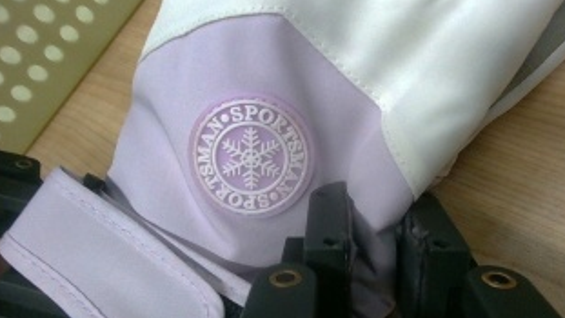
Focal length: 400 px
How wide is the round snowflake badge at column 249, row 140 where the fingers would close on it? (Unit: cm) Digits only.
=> 2.7
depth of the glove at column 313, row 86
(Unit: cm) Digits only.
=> 9.2
